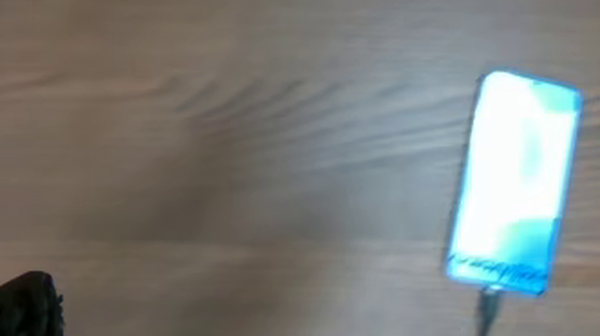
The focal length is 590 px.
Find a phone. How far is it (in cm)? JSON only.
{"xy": [528, 107], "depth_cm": 44.4}
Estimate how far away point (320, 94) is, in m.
0.446
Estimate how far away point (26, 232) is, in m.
0.420
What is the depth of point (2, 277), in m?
0.415
